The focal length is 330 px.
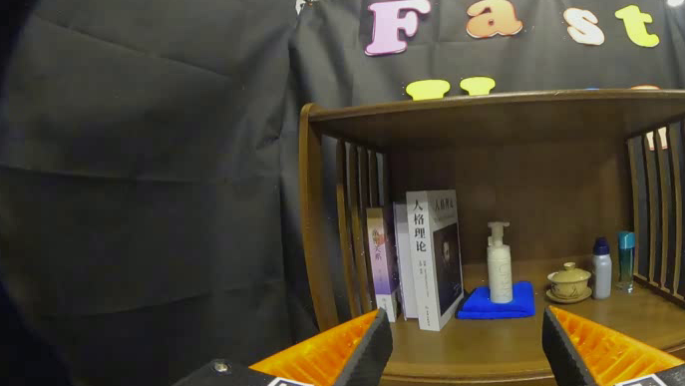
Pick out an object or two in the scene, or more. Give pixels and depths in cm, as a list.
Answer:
- saucer [569, 296]: 45.6 cm
- folded blue cloth [497, 302]: 52.3 cm

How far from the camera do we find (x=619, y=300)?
0.404m

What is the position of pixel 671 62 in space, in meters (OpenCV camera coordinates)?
(1.210, -0.602, 0.670)

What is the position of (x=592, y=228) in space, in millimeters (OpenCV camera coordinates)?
(519, 100, 541)

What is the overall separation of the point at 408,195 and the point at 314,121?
0.653ft

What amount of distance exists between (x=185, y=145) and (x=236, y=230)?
32.2cm

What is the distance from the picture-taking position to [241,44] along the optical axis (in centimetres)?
104.5

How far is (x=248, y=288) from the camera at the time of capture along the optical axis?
0.947 m

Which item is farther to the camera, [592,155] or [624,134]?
[592,155]

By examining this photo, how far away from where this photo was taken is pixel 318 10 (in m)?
1.233

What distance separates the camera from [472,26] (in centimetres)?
98.5

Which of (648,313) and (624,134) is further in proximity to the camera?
(624,134)

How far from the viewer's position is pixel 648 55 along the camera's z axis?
2.340 ft

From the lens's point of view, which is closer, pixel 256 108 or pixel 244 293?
pixel 244 293

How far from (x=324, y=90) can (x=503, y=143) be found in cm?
74.1

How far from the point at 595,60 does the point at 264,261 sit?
137.9 cm

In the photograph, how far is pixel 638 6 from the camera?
71.8 centimetres

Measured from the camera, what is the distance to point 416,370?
0.371 meters
